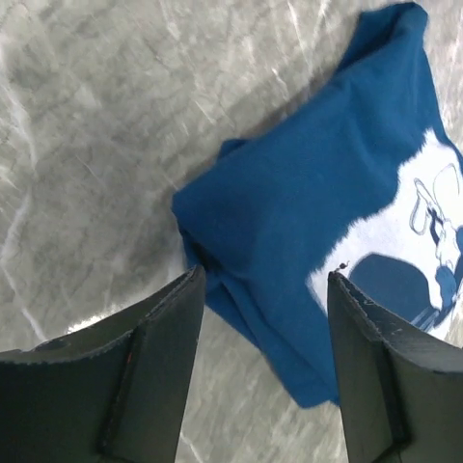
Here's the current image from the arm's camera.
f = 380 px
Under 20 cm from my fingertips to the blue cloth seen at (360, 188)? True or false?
true

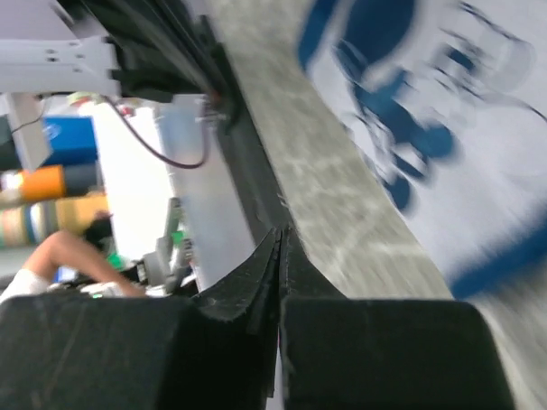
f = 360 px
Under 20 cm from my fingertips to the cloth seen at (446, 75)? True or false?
true

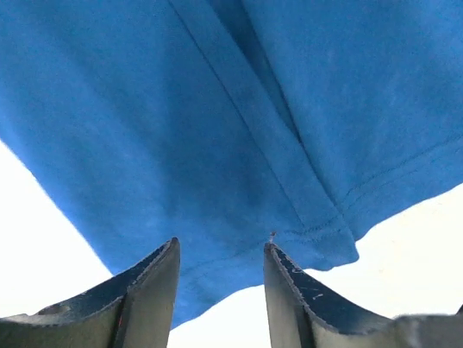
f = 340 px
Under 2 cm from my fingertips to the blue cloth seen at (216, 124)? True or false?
false

